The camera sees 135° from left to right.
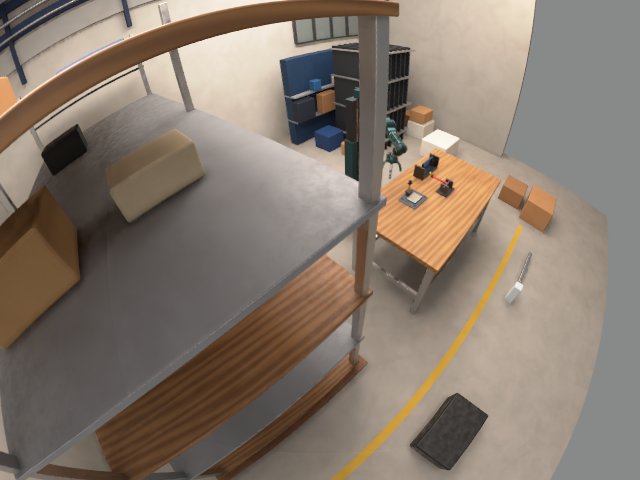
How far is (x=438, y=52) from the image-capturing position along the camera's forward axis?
3731mm

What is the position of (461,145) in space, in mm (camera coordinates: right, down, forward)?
(2637, -1761, 4377)

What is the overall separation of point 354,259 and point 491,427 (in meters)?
2.03

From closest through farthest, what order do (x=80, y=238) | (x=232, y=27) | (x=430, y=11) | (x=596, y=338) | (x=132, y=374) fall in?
(x=232, y=27)
(x=132, y=374)
(x=80, y=238)
(x=596, y=338)
(x=430, y=11)

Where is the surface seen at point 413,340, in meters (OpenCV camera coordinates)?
(0.824, 0.885, 2.184)

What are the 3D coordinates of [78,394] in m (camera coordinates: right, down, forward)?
(-0.605, 0.387, 0.406)

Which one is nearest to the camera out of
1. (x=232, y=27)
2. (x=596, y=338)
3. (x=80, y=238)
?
(x=232, y=27)

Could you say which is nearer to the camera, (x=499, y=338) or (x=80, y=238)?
(x=80, y=238)

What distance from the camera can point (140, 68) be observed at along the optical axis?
83.14 inches

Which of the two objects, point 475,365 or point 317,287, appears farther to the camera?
point 475,365

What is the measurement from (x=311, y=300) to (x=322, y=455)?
4.660ft

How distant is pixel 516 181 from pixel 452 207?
2.11 metres

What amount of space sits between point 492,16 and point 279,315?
4.99 m

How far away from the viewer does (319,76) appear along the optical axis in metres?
4.01

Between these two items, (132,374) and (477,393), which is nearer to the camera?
(132,374)

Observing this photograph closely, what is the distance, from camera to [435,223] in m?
2.04

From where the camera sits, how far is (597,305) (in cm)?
200.7

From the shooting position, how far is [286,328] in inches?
43.29

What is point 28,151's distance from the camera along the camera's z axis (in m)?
1.84

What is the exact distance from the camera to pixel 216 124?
4.293 feet

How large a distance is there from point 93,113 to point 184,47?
1.51 metres

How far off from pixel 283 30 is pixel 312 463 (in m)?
5.59

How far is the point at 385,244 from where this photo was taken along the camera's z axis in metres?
2.94
